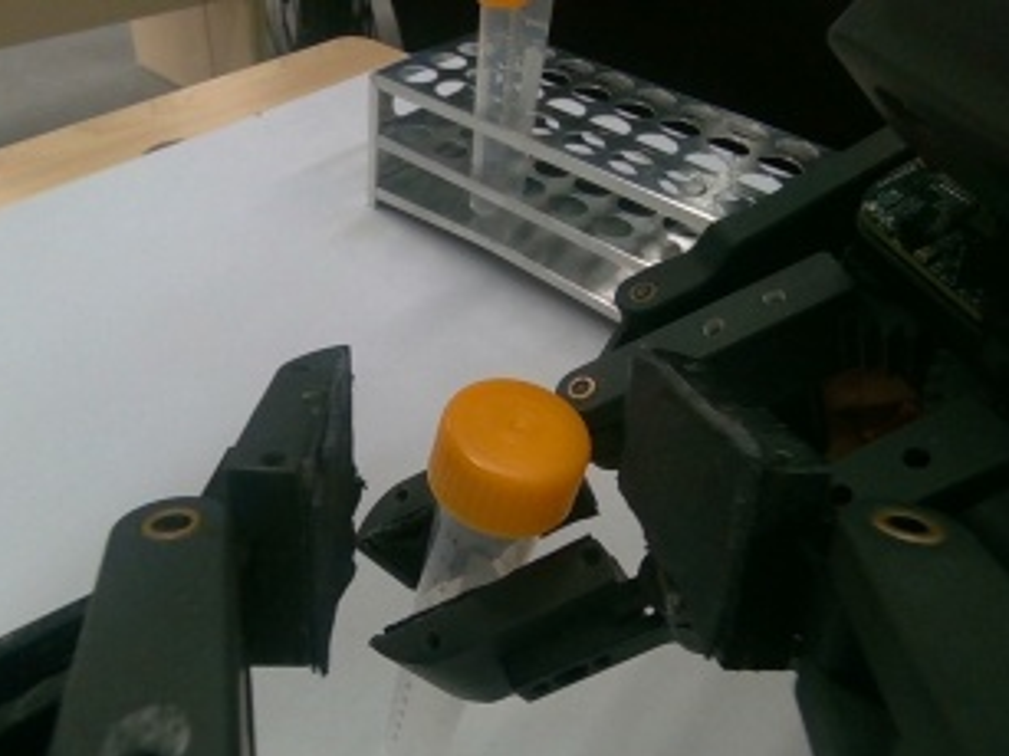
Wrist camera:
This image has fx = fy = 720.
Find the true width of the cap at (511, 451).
0.8 inches.
